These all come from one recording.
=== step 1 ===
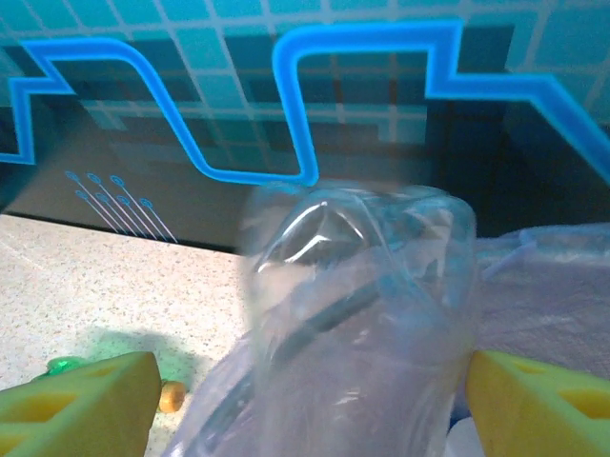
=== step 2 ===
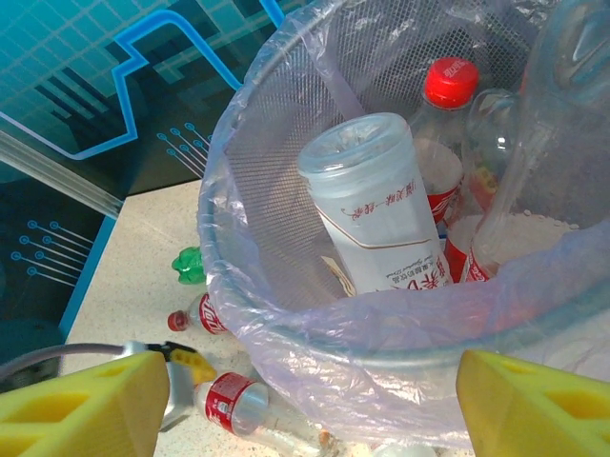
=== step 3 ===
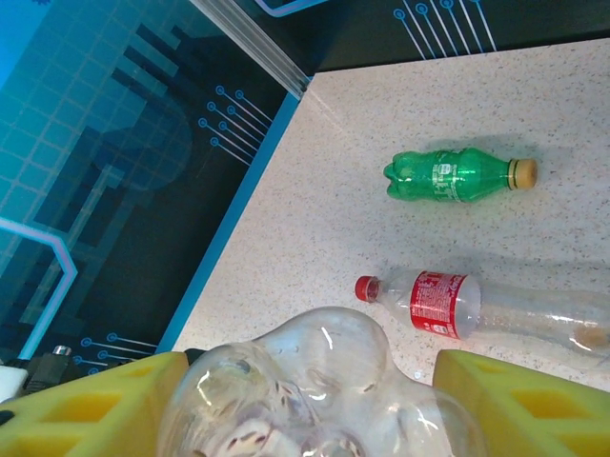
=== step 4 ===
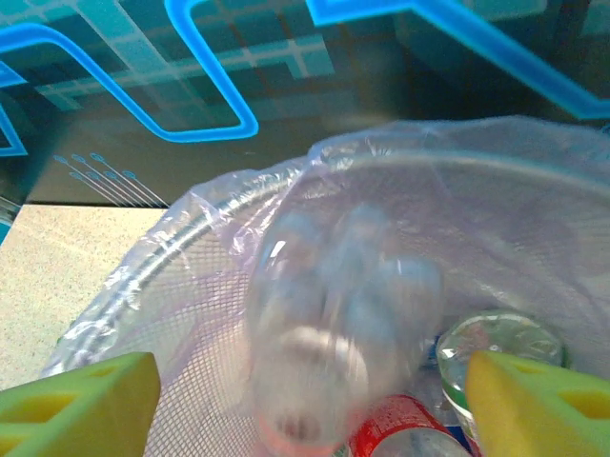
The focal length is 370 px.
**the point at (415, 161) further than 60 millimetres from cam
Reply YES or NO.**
YES

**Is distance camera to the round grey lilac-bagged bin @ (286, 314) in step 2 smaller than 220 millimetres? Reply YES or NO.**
YES

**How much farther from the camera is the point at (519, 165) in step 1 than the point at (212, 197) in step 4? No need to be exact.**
116 millimetres

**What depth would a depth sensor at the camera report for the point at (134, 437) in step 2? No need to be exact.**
76 millimetres

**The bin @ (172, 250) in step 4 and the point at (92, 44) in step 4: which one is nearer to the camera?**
The bin @ (172, 250) in step 4

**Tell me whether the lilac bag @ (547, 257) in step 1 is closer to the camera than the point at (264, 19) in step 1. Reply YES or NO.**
YES

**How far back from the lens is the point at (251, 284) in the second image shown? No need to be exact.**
199 millimetres

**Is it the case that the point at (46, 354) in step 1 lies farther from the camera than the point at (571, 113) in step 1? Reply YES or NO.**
YES

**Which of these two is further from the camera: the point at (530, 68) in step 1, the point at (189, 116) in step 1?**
The point at (189, 116) in step 1

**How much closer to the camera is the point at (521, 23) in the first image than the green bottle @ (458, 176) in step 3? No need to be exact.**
199 millimetres

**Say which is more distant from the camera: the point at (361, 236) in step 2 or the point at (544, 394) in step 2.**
The point at (361, 236) in step 2

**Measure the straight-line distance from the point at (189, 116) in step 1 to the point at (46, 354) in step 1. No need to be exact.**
376 millimetres

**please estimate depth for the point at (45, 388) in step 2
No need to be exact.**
71 millimetres

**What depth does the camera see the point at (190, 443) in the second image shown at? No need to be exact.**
497 millimetres

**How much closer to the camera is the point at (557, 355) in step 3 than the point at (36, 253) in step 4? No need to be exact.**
319 millimetres

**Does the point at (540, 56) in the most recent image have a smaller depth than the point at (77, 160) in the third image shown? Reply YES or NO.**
YES

